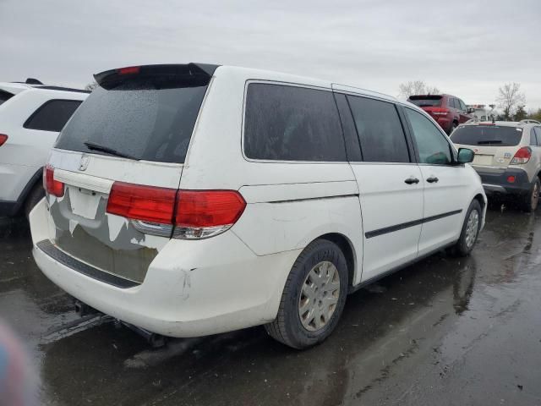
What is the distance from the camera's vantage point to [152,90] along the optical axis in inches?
103

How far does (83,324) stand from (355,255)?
207 cm

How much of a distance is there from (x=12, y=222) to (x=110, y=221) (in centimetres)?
438

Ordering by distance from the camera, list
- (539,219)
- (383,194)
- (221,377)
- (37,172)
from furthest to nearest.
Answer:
(539,219)
(37,172)
(383,194)
(221,377)

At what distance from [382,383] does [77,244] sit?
2060 millimetres

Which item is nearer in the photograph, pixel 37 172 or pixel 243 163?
pixel 243 163

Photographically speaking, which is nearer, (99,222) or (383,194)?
(99,222)

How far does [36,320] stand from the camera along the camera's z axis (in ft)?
10.6

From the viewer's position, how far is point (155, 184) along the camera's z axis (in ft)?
7.29

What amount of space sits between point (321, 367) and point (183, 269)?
48.2 inches

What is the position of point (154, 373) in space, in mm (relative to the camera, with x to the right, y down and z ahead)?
(-705, 1034, 2629)

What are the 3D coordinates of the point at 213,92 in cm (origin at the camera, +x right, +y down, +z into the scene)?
(-31, -61, 239)

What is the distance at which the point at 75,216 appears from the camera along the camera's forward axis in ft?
8.71

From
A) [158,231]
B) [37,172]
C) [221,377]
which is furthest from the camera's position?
[37,172]

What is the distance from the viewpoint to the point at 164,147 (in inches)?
91.8

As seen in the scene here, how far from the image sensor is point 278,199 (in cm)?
249

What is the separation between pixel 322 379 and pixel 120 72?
7.60ft

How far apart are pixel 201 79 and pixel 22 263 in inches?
124

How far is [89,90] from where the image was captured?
6.54 m

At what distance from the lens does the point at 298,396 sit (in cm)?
248

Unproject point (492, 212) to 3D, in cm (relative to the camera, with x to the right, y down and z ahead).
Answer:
(429, 19, 838)

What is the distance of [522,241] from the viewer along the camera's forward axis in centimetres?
625
